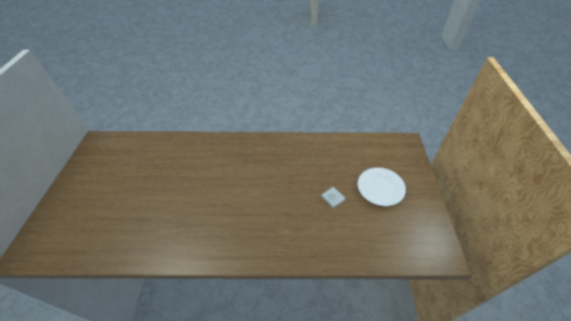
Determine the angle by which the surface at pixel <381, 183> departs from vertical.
88°
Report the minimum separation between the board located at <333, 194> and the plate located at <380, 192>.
5.8cm
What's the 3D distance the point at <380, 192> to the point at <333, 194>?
17.0cm
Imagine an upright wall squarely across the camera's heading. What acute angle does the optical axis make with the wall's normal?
48°
